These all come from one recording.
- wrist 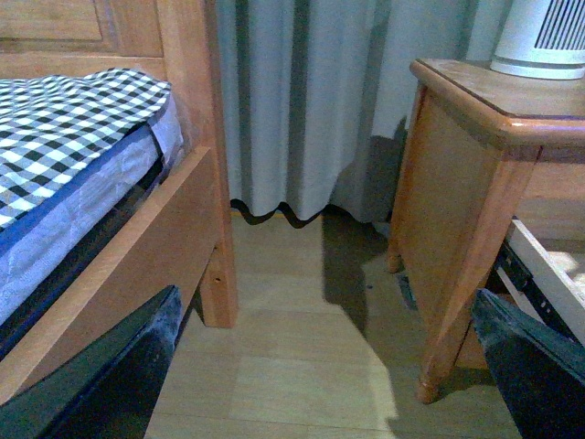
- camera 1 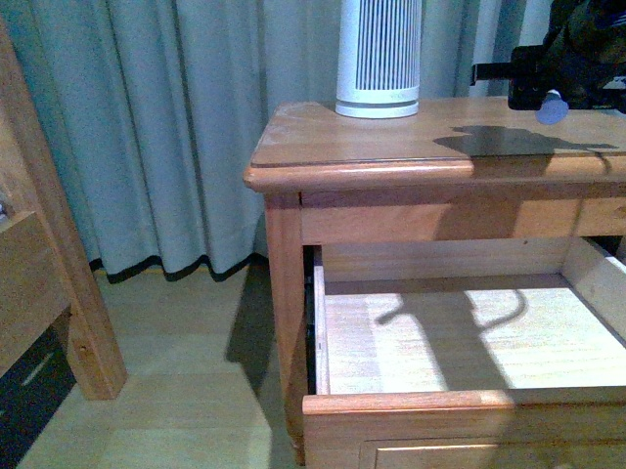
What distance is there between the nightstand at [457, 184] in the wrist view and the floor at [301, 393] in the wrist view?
Somewhere around 421 mm.
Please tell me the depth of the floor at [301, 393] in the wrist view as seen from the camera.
Roughly 619 mm.
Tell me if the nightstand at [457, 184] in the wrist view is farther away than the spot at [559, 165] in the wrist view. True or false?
true
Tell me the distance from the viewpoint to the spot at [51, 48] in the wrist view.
About 477 mm from the camera.
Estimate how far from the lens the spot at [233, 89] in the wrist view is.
Roughly 874 mm from the viewpoint.
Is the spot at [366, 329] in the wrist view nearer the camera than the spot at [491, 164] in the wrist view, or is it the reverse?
The spot at [491, 164] in the wrist view, I think.
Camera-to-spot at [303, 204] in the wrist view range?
Close to 1003 mm.
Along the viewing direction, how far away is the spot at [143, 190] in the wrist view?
I'd estimate 400 mm.
